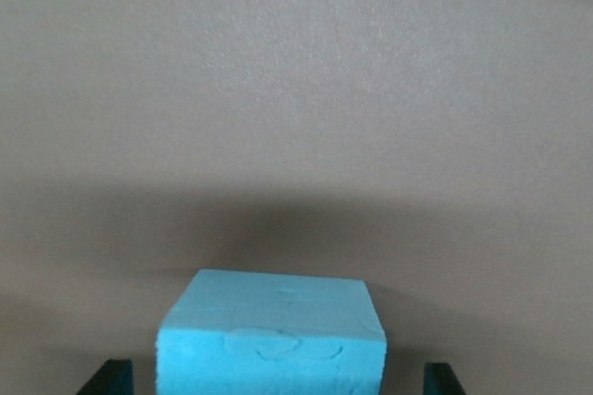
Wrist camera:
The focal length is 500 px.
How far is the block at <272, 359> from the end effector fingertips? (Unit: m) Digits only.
0.039
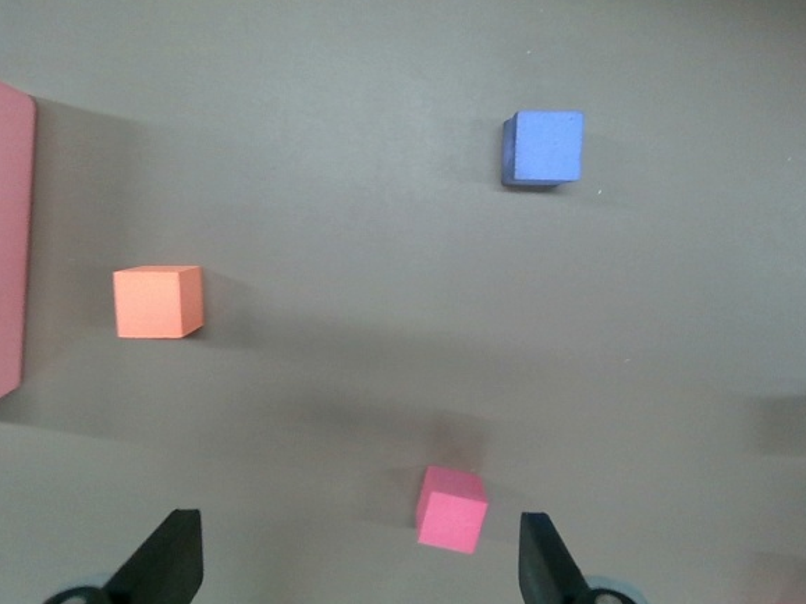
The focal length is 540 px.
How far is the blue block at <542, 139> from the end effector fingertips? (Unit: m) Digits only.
0.406
